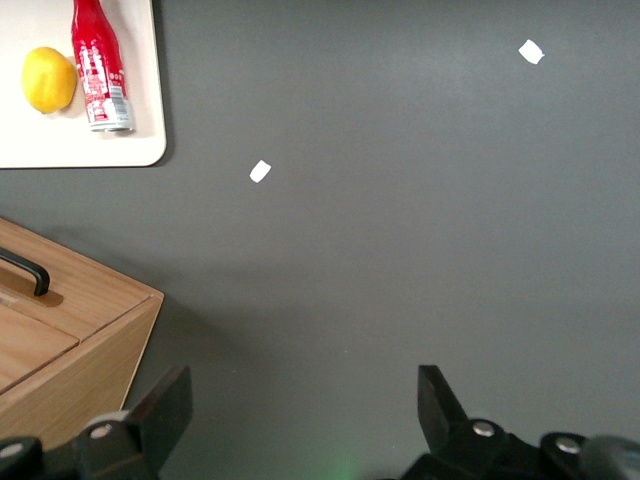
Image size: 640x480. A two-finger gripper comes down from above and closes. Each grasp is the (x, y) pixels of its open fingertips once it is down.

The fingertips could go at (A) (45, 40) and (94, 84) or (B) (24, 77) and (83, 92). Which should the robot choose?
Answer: B

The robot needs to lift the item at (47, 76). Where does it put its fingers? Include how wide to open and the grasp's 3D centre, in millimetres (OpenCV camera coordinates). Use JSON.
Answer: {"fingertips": [[55, 45], [60, 118]], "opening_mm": 90, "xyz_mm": [-354, -209, 506]}

